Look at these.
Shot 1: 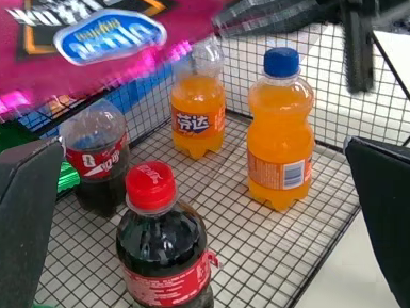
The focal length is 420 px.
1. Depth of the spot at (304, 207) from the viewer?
43.9 cm
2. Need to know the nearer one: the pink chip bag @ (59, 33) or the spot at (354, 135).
the pink chip bag @ (59, 33)
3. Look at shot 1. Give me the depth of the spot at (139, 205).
25.3 cm
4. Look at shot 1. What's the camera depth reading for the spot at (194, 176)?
48.0 cm
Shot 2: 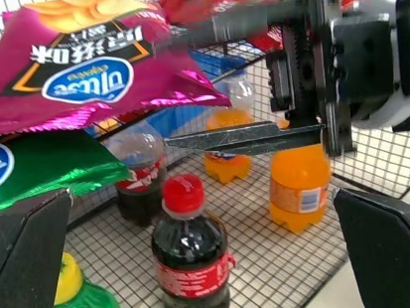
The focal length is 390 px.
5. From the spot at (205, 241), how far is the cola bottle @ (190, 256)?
1.5 cm
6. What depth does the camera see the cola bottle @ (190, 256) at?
28.6 cm
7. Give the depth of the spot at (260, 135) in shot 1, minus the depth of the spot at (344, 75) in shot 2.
20.8 cm
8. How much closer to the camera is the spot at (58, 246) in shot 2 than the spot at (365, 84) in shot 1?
11.8 cm
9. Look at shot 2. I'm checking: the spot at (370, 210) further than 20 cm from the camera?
no
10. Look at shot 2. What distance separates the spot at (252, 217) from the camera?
47.2 cm
